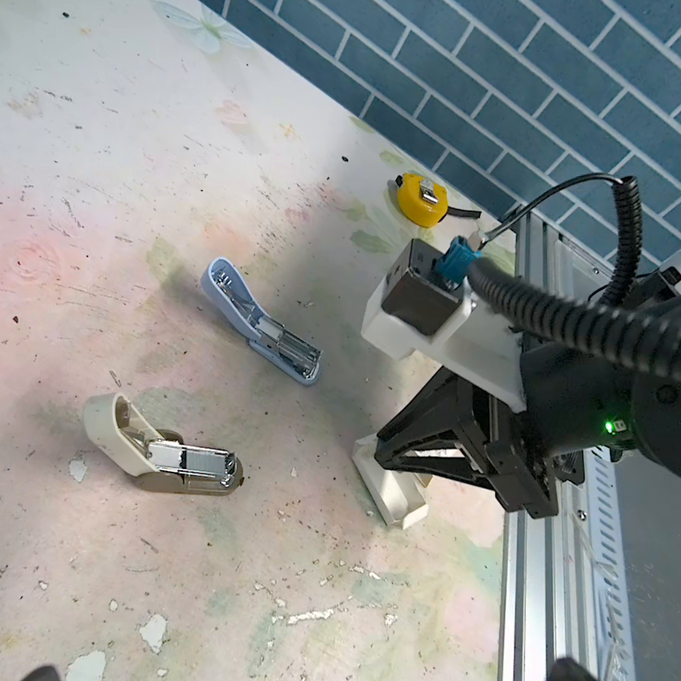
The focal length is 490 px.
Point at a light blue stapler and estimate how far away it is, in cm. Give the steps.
Location: (264, 330)
Opposite edges: (206, 270), (317, 380)
Size in the image = √((317 − 206)² + (380 − 270)²) = 156 px
Real size ≈ 11.2 cm
Depth = focal length × real size ÷ size in the image = 490 × 11.2 ÷ 156 = 35.2 cm
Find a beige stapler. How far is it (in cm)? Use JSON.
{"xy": [165, 455], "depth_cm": 28.8}
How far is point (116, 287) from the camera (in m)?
0.35
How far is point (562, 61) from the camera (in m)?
0.57
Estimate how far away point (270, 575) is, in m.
0.30
